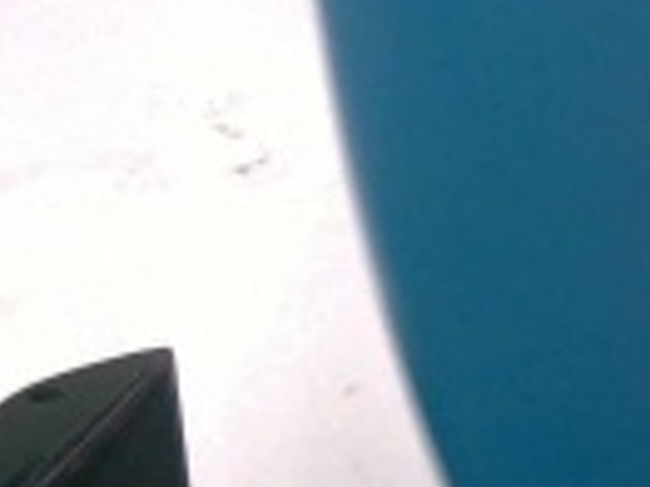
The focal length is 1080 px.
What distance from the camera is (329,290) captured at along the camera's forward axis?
0.221 m

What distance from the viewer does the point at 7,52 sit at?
0.288 m

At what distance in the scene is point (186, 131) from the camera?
259 millimetres

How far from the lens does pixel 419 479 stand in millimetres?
189

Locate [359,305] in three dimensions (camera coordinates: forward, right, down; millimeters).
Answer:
(217, 8, 12)

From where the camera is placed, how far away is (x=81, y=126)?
0.871 feet

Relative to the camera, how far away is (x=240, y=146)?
25.2 centimetres

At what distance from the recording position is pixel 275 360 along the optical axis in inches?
8.36

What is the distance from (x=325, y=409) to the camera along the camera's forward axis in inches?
7.98

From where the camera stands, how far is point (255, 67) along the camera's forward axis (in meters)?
0.269

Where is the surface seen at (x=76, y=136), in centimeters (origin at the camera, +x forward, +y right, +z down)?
(26.4, -5.3, -2.3)
